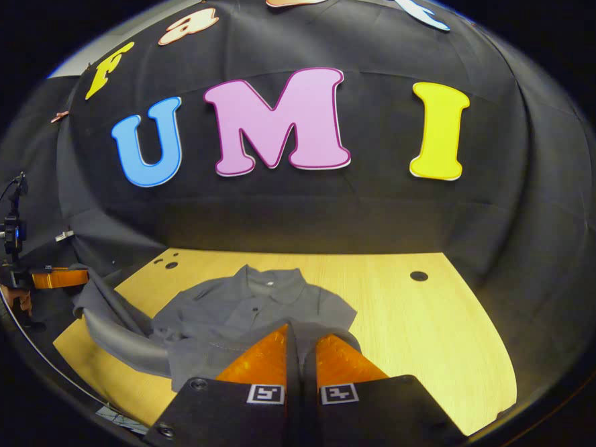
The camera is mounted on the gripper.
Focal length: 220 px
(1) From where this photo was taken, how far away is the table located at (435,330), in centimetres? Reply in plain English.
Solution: That's 32.1 centimeters.
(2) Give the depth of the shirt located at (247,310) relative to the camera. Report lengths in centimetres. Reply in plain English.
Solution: I'd estimate 45.2 centimeters.
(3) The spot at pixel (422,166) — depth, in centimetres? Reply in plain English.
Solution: Around 47.4 centimeters.
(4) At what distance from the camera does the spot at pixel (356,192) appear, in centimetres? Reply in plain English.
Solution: 55.1 centimeters.
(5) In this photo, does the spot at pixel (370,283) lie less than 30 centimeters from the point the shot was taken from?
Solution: no
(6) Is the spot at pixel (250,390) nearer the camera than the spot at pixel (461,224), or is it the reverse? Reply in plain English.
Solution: The spot at pixel (250,390) is nearer the lens.
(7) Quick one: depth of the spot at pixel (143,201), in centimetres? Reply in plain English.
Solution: 64.5 centimeters or so.
